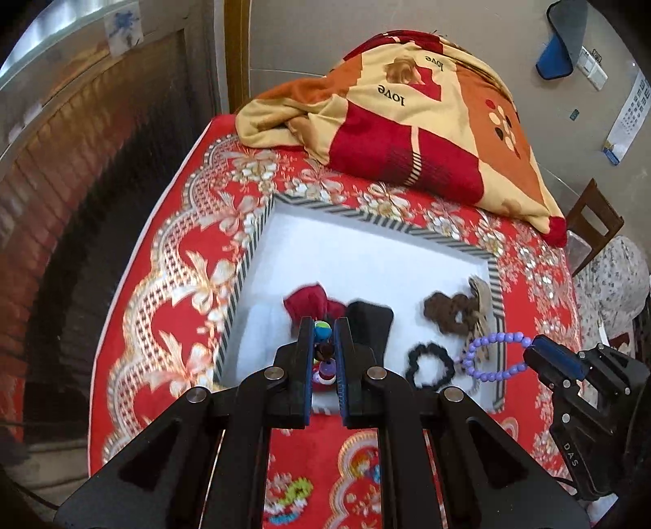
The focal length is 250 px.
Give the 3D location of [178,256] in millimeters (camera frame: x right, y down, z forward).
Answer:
(-178, -13, 276)

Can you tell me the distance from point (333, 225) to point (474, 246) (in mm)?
203

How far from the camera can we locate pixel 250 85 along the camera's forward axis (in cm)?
59.6

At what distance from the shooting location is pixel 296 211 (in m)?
0.315

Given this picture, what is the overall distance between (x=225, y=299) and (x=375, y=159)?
11.21 inches

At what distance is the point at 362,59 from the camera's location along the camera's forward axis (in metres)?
0.412

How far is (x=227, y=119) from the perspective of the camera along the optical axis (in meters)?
0.396

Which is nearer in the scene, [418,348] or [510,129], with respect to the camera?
[418,348]

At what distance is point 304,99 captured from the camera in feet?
1.133

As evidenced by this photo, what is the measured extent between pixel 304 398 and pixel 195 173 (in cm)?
37.7

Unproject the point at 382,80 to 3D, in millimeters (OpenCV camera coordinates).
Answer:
(113, -350, 367)

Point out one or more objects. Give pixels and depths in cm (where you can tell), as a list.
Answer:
- multicoloured bead bracelet (324,358)
- black scrunchie (429,366): 26.1 cm
- purple bead bracelet (488,358)
- red bow (309,303): 24.1 cm
- black pouch (372,326): 23.2 cm
- brown scrunchie (448,311): 27.0 cm

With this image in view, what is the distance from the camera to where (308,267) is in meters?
0.294

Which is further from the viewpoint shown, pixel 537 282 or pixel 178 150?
pixel 178 150

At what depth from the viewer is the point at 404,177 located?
0.357 metres

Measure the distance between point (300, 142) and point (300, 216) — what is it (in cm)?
15.2

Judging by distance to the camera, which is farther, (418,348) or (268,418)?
(418,348)

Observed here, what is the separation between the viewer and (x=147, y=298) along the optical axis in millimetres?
246
